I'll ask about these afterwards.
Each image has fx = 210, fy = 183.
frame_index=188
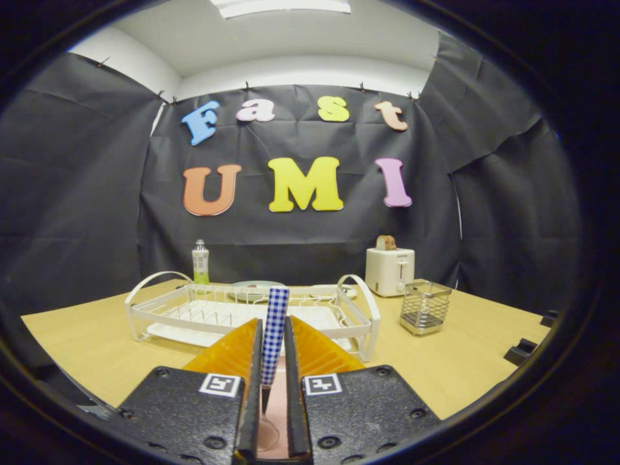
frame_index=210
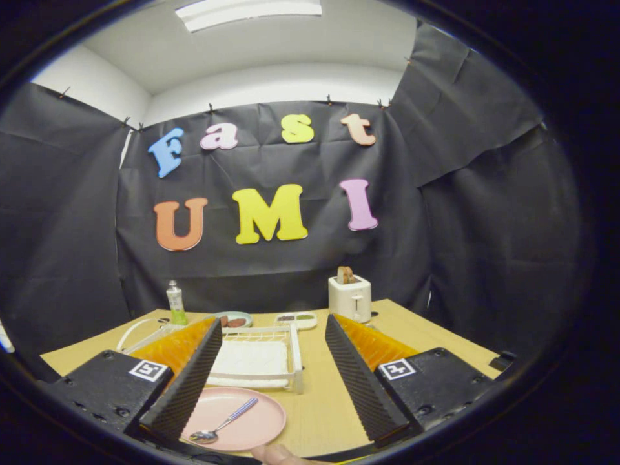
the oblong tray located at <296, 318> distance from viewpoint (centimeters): 76.0
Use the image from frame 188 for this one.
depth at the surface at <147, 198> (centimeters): 83.2
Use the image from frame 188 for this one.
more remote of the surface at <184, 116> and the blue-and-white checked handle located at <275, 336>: surface at <184, 116>
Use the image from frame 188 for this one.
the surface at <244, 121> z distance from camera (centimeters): 101.3
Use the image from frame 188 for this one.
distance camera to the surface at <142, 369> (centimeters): 14.7
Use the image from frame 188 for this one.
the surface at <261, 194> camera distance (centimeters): 98.4
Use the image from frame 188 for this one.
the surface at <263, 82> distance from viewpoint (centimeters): 106.8
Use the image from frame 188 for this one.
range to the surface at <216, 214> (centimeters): 93.8
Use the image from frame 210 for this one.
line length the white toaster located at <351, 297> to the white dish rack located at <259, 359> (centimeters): 37.1
